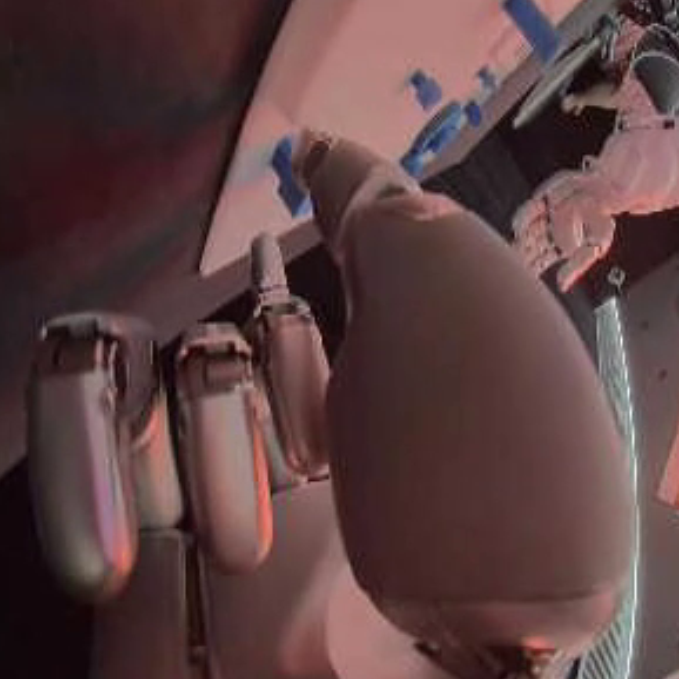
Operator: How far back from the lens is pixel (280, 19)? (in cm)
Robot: 7.9 centimeters.
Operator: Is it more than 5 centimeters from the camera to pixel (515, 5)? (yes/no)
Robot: Yes.
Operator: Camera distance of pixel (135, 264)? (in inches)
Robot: 5.0 inches.
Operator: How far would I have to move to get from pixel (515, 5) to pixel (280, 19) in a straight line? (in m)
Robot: 0.129 meters.
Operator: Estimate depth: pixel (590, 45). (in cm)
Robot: 88.6 centimeters.
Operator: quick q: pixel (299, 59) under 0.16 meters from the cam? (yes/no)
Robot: Yes.
